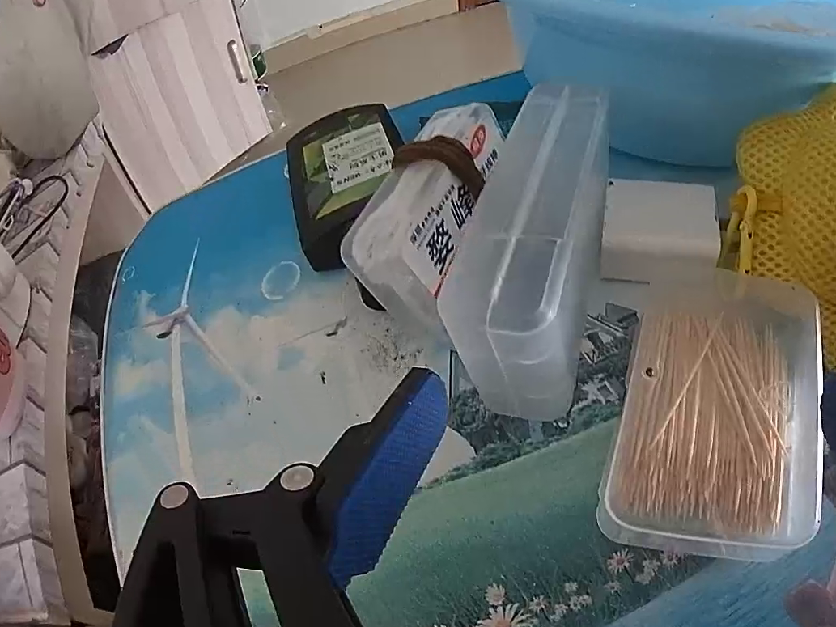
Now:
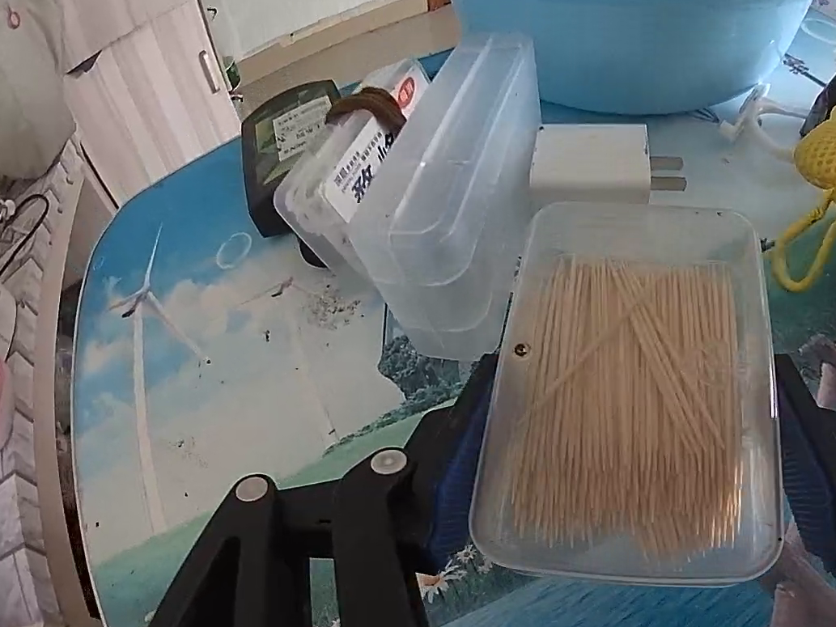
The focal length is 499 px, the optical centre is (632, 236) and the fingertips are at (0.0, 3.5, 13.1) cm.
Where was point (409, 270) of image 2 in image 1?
[503, 349]
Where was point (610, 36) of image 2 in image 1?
[676, 92]
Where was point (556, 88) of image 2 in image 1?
[616, 133]
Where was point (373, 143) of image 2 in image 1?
[447, 197]
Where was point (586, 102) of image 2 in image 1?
[645, 148]
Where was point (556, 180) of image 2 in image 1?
[629, 243]
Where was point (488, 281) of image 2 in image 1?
[571, 352]
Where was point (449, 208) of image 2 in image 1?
[548, 292]
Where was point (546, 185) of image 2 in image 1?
[620, 247]
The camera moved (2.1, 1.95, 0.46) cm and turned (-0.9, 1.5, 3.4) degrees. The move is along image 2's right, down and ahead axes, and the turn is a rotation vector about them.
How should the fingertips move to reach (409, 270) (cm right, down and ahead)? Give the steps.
Match in image 1: (503, 349)
Lens distortion: too large to triangulate
Depth ~ 11.3 cm
Right of the camera ~ -5.4 cm
Down from the camera ~ 0.9 cm
From the fingertips = (right, down, depth) - fingertips = (-5.4, 0.9, 11.3) - (0.0, 3.5, 13.1) = (-5.4, -2.6, -1.8) cm
Between the fingers? no
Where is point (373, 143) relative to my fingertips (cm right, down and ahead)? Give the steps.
Match in image 1: (447, 197)
Lens distortion: too large to triangulate
Depth ~ 14.7 cm
Right of the camera ~ -8.6 cm
Down from the camera ~ -3.1 cm
From the fingertips = (right, down, depth) - fingertips = (-8.6, -3.1, 14.7) - (0.0, 3.5, 13.1) = (-8.6, -6.6, 1.6) cm
Between the fingers? no
